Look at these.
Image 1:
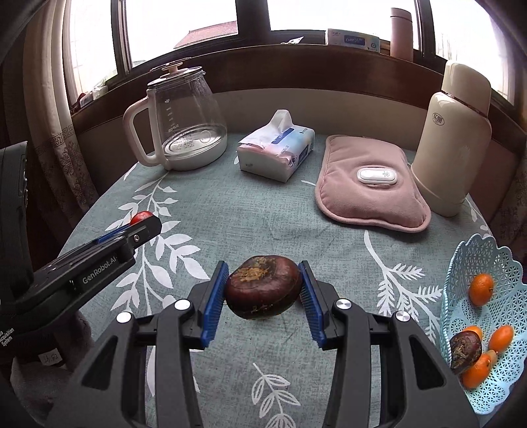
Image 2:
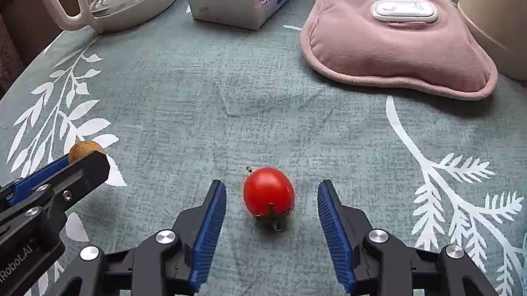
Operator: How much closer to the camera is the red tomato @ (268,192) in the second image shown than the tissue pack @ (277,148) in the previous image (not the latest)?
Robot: 6.9 in
